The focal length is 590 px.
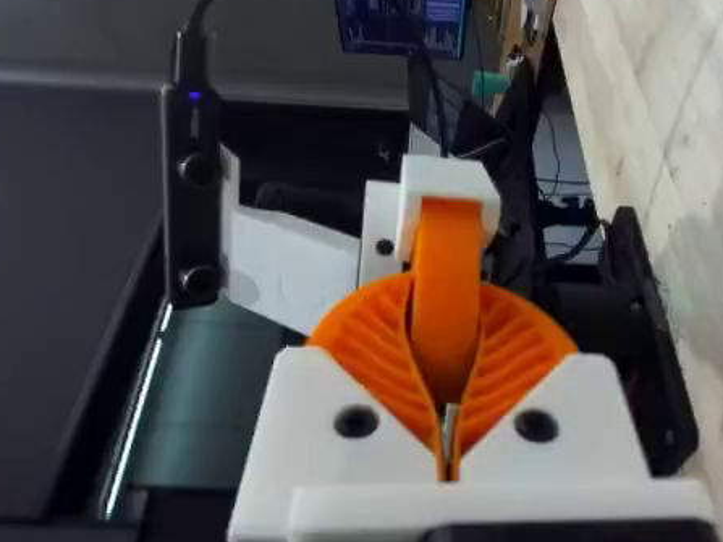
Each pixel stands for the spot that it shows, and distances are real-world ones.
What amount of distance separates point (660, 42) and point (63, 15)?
374.5 centimetres

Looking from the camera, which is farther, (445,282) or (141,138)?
(141,138)

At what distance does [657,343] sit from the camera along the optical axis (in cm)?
36.6

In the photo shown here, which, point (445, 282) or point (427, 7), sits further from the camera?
point (427, 7)

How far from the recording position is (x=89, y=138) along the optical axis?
11.540 feet

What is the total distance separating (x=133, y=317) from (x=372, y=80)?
1.884 meters

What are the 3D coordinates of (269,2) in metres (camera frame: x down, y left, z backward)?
(-1.455, 0.492, -3.246)

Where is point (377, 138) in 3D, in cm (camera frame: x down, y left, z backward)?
(-83.9, -10.7, -373.4)

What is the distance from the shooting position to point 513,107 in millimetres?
1360

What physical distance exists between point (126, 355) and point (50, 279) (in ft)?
1.730

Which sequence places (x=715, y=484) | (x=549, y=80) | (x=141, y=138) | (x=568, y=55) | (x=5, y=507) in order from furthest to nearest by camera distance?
(x=141, y=138) → (x=5, y=507) → (x=549, y=80) → (x=568, y=55) → (x=715, y=484)

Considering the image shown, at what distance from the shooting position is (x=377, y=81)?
3.560 m

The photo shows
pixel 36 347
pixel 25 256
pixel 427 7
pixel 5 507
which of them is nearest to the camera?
pixel 427 7

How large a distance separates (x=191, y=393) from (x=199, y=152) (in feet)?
9.265

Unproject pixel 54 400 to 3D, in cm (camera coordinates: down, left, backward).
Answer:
(53.7, 126.4, -262.8)

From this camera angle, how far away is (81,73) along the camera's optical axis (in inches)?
146.78

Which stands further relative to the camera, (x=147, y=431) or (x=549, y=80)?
(x=147, y=431)

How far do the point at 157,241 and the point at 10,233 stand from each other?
681 millimetres

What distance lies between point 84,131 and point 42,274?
97.7 cm

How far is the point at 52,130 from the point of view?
3.542 meters

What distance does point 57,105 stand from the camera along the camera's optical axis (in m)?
3.653

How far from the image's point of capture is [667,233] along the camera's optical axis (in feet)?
1.261

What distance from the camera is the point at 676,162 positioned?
37.2 cm
